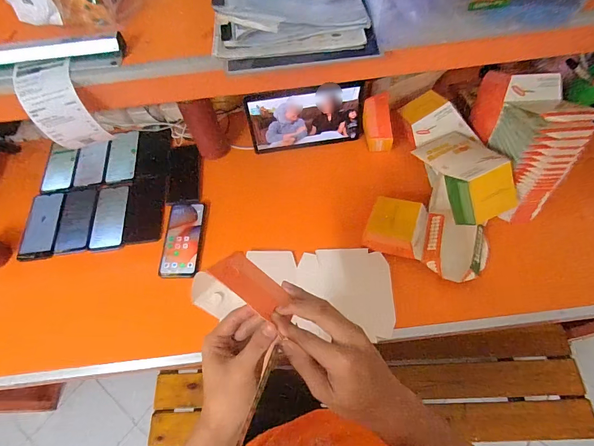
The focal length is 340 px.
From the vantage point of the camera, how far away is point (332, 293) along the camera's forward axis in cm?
67.1

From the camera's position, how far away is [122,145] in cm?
80.8

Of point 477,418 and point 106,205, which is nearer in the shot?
point 106,205

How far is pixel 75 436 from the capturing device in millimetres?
1258

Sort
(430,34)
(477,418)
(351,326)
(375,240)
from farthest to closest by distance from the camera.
(477,418) > (375,240) > (430,34) > (351,326)

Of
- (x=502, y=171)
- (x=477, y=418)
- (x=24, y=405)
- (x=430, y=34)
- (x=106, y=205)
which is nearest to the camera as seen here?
(x=430, y=34)

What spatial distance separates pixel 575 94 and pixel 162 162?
0.956 m

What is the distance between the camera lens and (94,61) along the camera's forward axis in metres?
0.488

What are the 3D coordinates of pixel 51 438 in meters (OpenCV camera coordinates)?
(-0.911, 0.799, 1.272)

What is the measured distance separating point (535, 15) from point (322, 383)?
530 millimetres

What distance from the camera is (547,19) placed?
46.5 centimetres

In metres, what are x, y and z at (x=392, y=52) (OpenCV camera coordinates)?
(0.136, -0.243, 0.492)

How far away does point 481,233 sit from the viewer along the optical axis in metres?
0.644

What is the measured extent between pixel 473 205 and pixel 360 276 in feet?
0.776

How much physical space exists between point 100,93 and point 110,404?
123.3cm

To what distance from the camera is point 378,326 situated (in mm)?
634

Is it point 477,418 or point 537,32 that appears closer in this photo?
point 537,32

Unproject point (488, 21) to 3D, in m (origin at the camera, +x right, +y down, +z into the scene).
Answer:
(0.249, -0.261, 0.449)

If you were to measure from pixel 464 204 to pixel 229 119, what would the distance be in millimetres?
556

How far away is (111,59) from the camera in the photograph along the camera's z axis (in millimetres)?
490

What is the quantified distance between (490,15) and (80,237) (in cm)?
81.0

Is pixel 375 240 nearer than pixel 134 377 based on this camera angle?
Yes

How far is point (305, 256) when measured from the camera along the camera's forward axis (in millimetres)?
690
